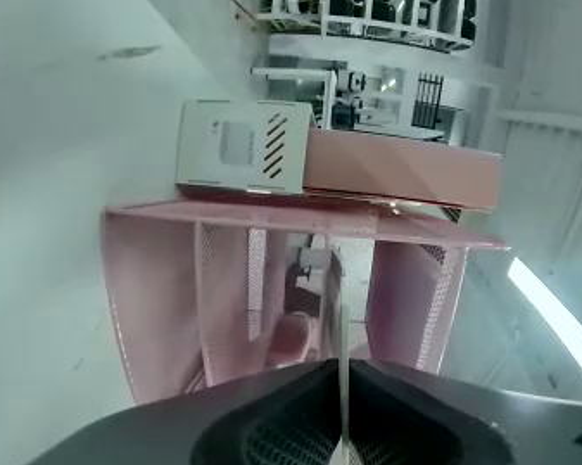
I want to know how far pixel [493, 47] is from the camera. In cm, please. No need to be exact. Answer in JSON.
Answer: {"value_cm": 206}
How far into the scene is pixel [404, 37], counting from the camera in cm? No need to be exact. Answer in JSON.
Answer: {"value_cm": 209}
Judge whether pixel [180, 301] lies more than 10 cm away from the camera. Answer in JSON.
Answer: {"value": true}
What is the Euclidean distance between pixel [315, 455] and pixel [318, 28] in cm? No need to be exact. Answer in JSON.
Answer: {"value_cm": 305}
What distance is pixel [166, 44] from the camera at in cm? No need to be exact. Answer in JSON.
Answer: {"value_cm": 20}
